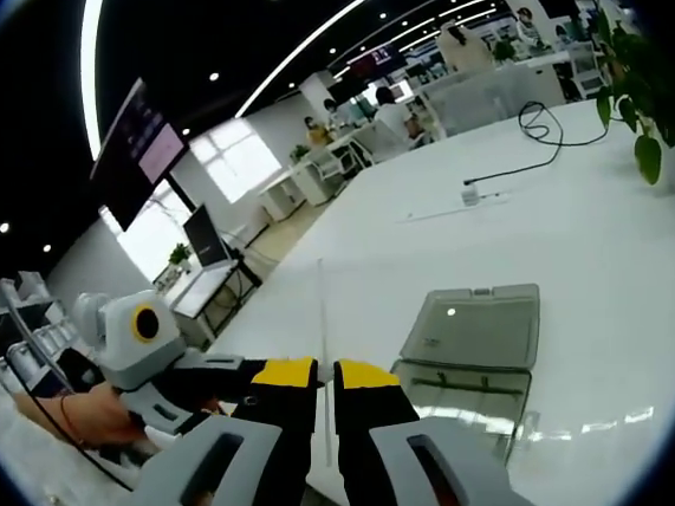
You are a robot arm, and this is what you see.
**Question:** point x=161, y=409 further than 260 mm from cam
(yes/no)
**Answer:** No

**Question:** Nearer to camera: the box lid near x=473, y=331, or point x=285, y=200? Answer in a sentence.
**Answer:** Depth-wise, of the box lid near x=473, y=331 and point x=285, y=200, the nearer is the box lid near x=473, y=331.

**Question:** Give the 3D distance separating the box lid near x=473, y=331 and point x=368, y=71. Answer in a sentence.
**Answer:** The distance from the box lid near x=473, y=331 to point x=368, y=71 is 2757 mm.

**Question:** Compute the depth of point x=368, y=71 in camera coordinates. Answer in a sentence.
**Answer:** From the lens, point x=368, y=71 is about 2134 mm away.

**Question:** Is point x=423, y=213 less than 300 mm out from the lens? (yes/no)
**Answer:** No

